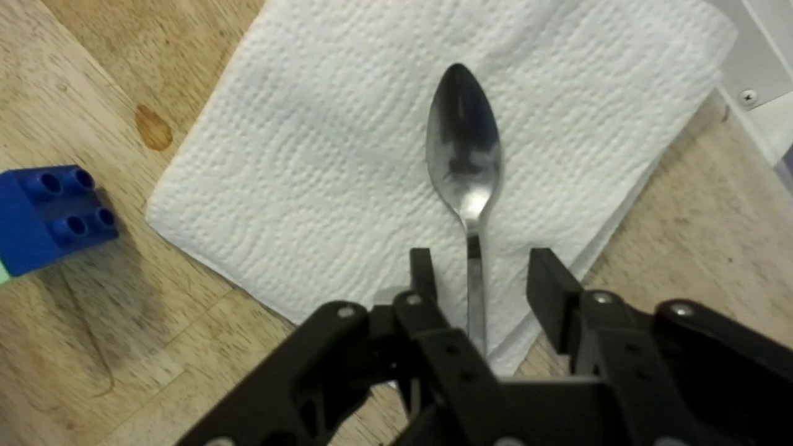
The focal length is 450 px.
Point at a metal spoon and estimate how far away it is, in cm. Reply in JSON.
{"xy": [464, 148], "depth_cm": 15.8}
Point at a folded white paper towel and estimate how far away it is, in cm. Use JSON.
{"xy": [297, 155], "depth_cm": 17.1}
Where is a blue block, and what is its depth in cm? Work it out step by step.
Pixel: (56, 217)
Endpoints: (52, 166), (60, 260)
Size in the image = sqrt((60 - 52)^2 + (260 - 166)^2) = 94 px
Physical size: about 3.3 cm
Depth = focal length * physical size / size in the image = 450 * 3.3 / 94 = 15.8 cm
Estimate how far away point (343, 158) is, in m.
0.170
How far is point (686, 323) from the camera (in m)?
0.113
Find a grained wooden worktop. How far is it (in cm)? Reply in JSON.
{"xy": [186, 358], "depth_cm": 19.3}
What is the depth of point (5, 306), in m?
0.191
